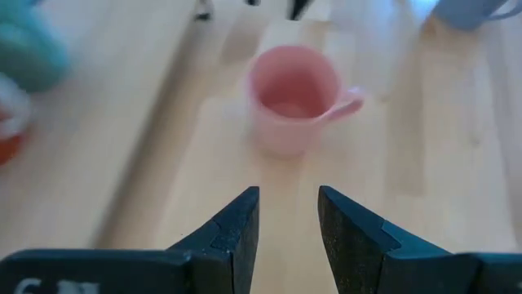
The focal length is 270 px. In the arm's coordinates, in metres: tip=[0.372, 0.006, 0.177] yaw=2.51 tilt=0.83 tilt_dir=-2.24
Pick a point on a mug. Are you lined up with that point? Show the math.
Mug: at (299, 97)
Going straight down, the gripper lands at: (266, 249)
Error right in the image ≈ 0.041 m
Error up in the image ≈ 0.174 m
Image right, in the arm's axes = (cos(yaw), sin(yaw)) = (cos(2.51), sin(2.51)) = (-0.807, 0.590)
Image up, in the arm's axes = (-sin(yaw), cos(yaw)) = (-0.590, -0.807)
Move = error right × image right + error up × image up = 0.041 × (-0.807, 0.590) + 0.174 × (-0.590, -0.807) = (-0.136, -0.116) m
Goal = tip + move = (0.372, 0.006) + (-0.136, -0.116) = (0.236, -0.110) m
Length of the move = √((-0.136)² + (-0.116)²) = 0.179 m
Lined up (within 0.02 m)? 0.179 ≥ 0.02, so no
